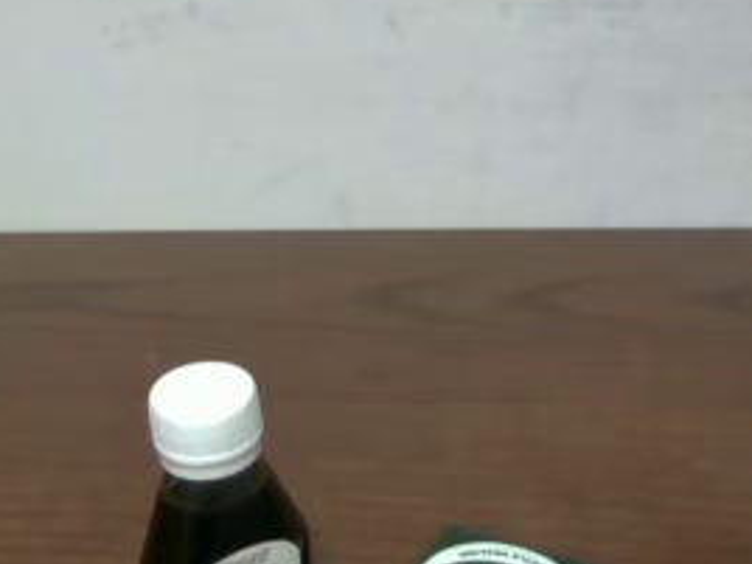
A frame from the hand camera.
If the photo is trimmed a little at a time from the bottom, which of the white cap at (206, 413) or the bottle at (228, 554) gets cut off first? The bottle
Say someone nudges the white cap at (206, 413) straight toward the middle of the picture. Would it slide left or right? Right
